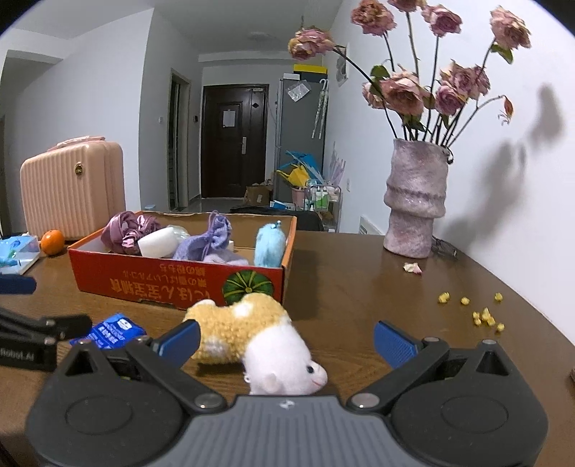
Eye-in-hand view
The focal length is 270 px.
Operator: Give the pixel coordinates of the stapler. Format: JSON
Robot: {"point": null}
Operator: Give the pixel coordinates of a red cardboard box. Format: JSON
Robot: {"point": [172, 283]}
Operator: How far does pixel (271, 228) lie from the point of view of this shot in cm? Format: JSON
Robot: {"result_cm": 36.7}
